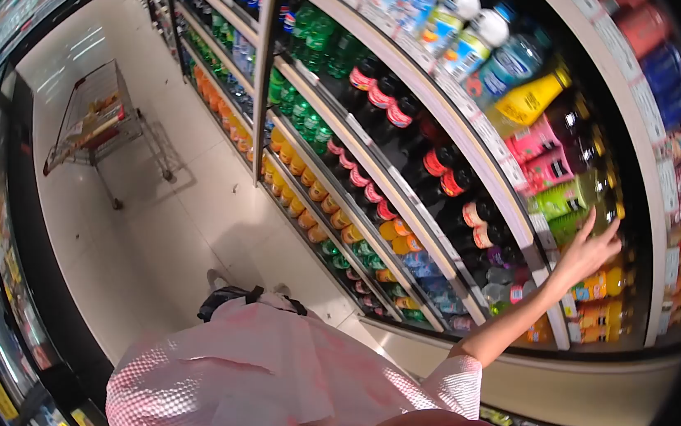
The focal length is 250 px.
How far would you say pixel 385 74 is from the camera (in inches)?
20.63

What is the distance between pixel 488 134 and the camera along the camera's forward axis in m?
0.38

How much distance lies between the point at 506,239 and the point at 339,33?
0.69 m

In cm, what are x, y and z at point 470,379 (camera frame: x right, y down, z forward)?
(23.1, 29.0, 32.8)

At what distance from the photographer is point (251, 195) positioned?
1.77m

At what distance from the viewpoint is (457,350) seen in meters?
0.44

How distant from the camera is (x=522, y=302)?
35.6 cm

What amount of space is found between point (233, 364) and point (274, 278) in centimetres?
153.3

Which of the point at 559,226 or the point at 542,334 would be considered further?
the point at 542,334

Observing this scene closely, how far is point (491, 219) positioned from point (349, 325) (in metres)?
1.65

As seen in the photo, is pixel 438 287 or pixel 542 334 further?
pixel 438 287

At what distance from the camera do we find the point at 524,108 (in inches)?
11.78

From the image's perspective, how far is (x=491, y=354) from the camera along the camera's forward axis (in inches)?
14.60

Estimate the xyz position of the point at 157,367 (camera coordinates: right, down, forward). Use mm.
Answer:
(-186, 162, 174)

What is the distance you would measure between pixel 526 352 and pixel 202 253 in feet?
6.09

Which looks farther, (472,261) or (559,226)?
(472,261)

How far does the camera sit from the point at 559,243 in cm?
36.6

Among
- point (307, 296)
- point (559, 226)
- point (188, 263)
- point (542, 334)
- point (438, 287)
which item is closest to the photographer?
point (559, 226)

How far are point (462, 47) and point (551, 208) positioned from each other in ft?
1.08

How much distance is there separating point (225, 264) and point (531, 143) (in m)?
1.76

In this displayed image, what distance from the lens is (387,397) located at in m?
0.25

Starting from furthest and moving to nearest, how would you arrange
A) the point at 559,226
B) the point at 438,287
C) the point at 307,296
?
the point at 307,296 > the point at 438,287 > the point at 559,226

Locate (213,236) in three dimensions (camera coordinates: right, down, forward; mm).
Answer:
(-885, 167, 1609)
